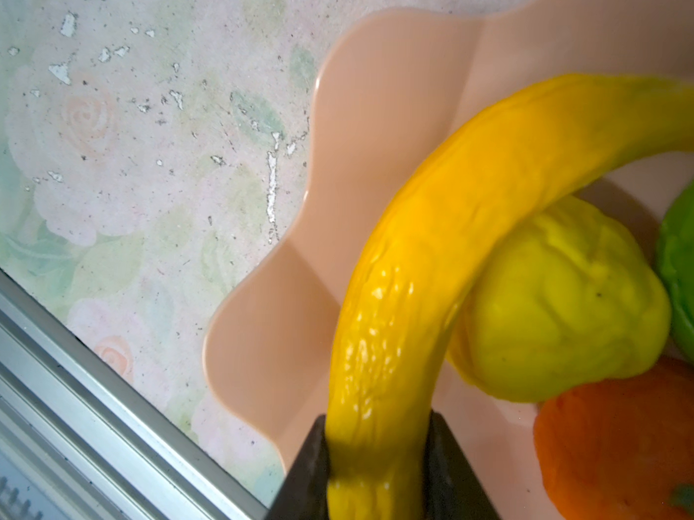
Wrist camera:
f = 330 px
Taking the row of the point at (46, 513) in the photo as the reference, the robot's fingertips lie above it.
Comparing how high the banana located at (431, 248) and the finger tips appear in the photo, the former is higher.
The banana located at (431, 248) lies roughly 5.6 centimetres from the fingertips.
